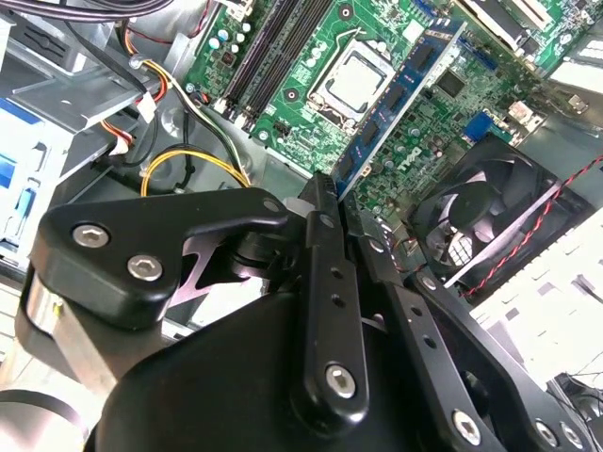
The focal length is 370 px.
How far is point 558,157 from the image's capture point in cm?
24.6

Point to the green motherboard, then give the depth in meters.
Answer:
(311,122), 0.326 meters

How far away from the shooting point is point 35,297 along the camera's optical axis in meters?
0.076

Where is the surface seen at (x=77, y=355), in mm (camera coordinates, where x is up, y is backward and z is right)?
(-26, -72, -43)

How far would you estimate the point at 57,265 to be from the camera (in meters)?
0.069

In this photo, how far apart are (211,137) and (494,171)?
0.234 meters

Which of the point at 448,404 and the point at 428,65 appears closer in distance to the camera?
the point at 448,404

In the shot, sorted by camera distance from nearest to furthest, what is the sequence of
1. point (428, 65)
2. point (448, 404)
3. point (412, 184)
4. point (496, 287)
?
point (448, 404)
point (428, 65)
point (496, 287)
point (412, 184)

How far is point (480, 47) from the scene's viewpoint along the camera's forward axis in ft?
0.864

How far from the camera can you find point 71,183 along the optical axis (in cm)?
24.8

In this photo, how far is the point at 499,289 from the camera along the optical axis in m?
0.220

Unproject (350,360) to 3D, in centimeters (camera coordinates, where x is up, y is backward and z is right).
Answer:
(-2.6, -7.0, 1.0)

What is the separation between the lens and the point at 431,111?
320mm

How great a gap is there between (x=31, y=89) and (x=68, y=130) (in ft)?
0.107

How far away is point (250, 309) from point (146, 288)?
23mm

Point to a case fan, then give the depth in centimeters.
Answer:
(490,221), 24.0 centimeters

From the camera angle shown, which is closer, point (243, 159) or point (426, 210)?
point (426, 210)

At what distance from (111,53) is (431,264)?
0.295m

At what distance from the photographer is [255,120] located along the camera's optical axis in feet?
1.057
